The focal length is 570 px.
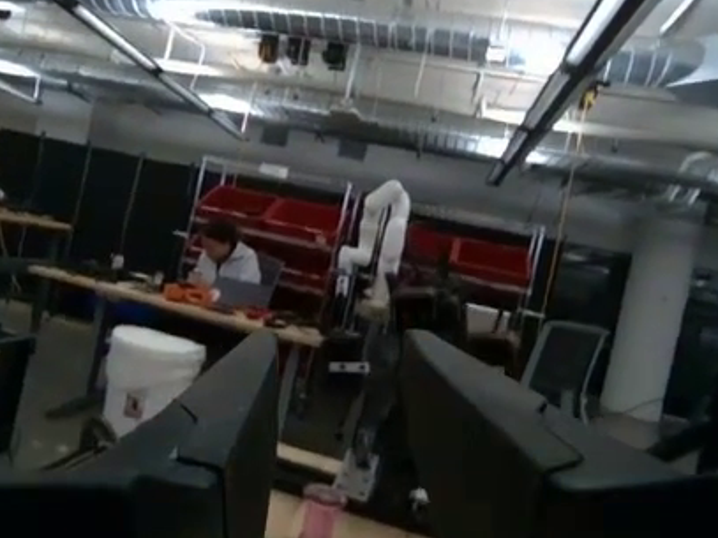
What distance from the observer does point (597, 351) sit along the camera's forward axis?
3155mm

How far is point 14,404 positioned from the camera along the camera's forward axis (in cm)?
236.3

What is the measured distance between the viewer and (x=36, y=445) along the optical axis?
7.825 feet

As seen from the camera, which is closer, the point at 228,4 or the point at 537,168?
the point at 228,4

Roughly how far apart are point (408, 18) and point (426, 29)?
12.9 centimetres

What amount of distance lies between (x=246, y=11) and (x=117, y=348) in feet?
7.832

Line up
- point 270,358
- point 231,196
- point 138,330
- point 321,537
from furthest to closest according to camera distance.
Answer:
point 231,196, point 138,330, point 321,537, point 270,358

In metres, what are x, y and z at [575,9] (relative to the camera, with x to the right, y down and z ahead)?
(1.256, -1.518, 3.454)

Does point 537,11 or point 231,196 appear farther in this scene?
point 231,196

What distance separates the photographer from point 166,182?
4432 mm

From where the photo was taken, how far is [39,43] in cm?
449.0

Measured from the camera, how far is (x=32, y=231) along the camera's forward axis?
12.079ft

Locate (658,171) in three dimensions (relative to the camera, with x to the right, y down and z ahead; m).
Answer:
(2.255, -0.738, 4.574)

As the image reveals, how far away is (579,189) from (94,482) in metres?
4.925

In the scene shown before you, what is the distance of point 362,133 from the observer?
15.165 ft

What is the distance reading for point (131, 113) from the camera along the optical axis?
4616 mm

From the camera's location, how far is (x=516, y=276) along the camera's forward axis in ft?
13.704

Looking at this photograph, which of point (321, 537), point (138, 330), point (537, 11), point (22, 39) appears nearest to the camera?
point (321, 537)

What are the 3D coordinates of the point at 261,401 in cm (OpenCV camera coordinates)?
(-1.4, 1.8, 7.9)

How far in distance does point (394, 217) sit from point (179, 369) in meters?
1.210

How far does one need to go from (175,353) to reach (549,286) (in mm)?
3087

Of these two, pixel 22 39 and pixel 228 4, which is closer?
pixel 228 4

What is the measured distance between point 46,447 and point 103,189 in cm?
254.6
